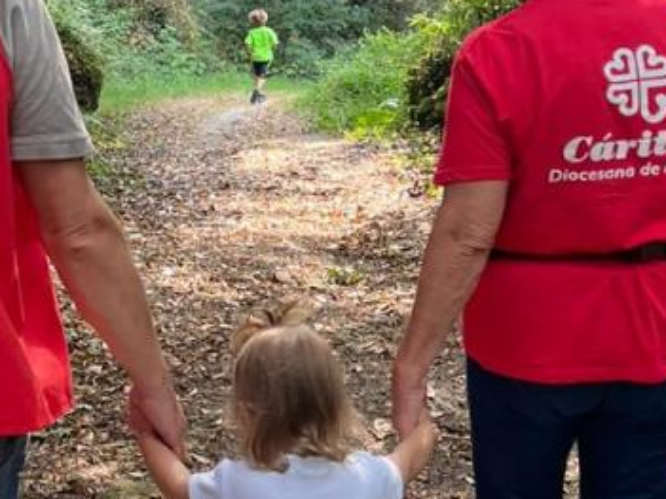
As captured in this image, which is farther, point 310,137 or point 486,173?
point 310,137

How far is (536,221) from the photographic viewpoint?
2591mm

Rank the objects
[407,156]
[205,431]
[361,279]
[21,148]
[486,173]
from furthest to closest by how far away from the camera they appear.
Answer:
[407,156]
[361,279]
[205,431]
[486,173]
[21,148]

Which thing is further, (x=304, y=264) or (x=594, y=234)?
(x=304, y=264)

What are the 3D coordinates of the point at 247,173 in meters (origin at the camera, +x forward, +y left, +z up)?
(11.16, 0.83, 0.74)

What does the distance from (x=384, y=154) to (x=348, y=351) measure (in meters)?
6.13

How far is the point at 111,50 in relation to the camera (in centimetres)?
1982

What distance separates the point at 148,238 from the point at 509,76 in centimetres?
596

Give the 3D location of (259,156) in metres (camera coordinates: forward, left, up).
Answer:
(12.45, 0.81, 1.01)

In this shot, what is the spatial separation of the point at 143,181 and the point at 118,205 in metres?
1.26

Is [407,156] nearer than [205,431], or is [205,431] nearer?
[205,431]

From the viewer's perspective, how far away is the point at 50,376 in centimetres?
218

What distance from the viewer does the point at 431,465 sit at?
4.86 meters

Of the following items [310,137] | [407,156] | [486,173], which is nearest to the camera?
[486,173]

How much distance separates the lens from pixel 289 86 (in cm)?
2511

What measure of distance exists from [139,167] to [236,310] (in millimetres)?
4949

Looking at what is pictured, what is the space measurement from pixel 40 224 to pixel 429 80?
37.6 feet

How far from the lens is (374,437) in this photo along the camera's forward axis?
5116 mm

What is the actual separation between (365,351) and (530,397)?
3362mm

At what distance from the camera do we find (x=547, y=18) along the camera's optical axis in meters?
2.54

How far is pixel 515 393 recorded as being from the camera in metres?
2.70

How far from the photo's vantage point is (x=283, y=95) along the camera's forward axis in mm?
21697

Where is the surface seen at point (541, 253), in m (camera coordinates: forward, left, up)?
(2.61, -0.46, -0.01)
